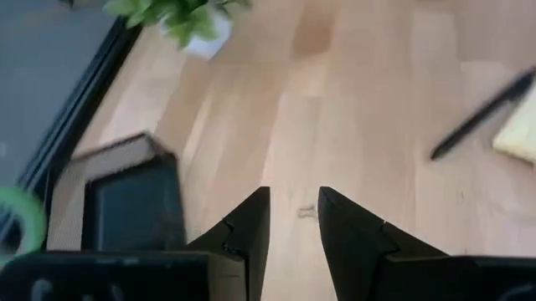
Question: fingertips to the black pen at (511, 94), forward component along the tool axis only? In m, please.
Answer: Close to 0.160 metres.

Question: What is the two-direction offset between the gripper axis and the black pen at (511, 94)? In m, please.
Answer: Shift 0.216 metres right and 0.021 metres up.

